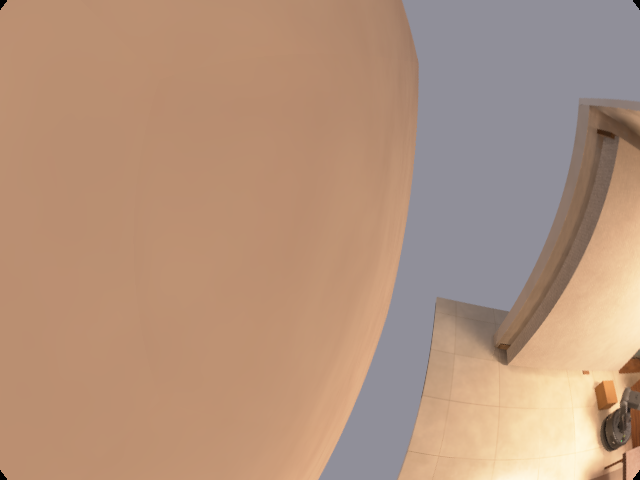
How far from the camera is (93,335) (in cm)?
5.0

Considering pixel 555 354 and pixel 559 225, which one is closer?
pixel 559 225

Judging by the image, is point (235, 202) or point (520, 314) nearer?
point (235, 202)

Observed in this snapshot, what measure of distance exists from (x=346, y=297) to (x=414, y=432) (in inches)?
84.17

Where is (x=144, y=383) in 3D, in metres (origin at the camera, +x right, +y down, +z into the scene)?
(-0.076, 0.062, 0.069)

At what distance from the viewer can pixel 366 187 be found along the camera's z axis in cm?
35.7

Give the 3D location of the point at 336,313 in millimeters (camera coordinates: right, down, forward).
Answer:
(25, 110, 342)

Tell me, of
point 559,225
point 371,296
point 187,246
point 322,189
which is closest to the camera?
point 187,246

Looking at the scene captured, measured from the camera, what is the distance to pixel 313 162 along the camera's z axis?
0.585 feet

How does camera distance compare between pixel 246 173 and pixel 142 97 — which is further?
pixel 246 173

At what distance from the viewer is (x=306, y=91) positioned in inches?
5.68

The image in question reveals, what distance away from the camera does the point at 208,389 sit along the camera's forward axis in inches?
4.29

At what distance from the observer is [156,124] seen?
62mm

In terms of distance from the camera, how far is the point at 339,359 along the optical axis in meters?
0.461

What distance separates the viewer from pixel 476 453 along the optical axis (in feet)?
3.824

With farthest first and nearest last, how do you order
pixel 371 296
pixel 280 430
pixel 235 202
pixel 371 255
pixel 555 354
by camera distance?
pixel 555 354
pixel 371 296
pixel 371 255
pixel 280 430
pixel 235 202

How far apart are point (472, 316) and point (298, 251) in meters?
3.316

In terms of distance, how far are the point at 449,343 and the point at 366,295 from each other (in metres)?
2.451

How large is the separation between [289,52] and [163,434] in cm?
23.1

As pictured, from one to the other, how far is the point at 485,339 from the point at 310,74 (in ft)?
10.609

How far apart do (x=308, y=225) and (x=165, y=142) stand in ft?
0.446

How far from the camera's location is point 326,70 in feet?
0.531

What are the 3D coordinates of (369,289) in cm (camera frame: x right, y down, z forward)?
(13.4, 13.4, 62.5)
